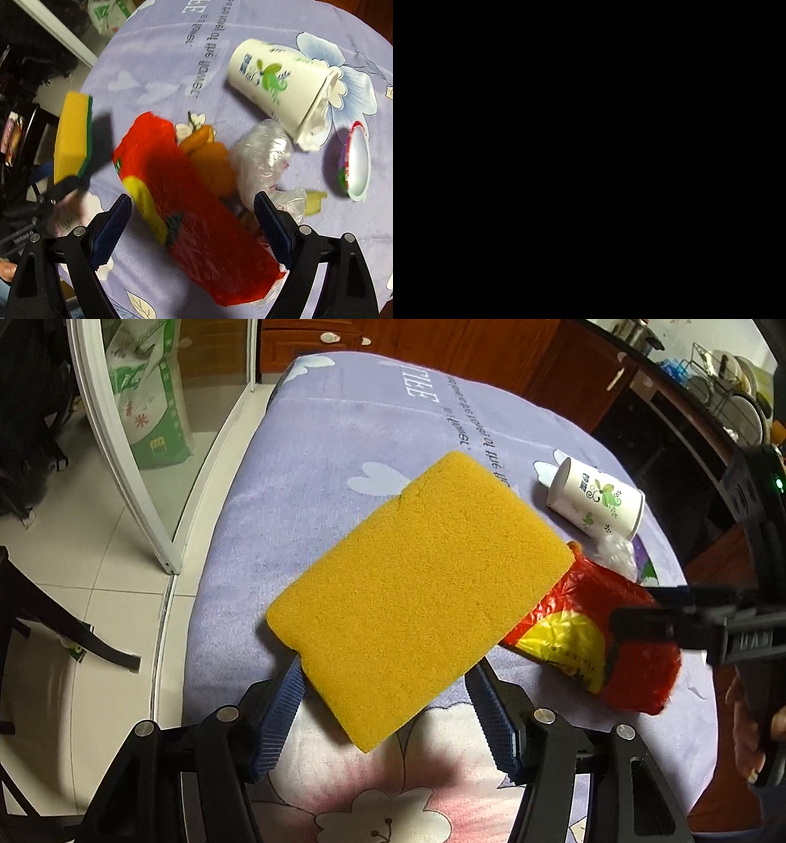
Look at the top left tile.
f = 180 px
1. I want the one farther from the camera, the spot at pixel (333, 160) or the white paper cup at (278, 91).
the spot at pixel (333, 160)
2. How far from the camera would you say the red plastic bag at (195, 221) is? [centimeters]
12.1 cm
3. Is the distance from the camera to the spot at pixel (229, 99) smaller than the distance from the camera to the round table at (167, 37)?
yes
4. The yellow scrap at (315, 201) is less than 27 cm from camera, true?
yes
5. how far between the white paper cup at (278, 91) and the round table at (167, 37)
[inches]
7.6 in
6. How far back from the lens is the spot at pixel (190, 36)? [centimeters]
19.7 cm
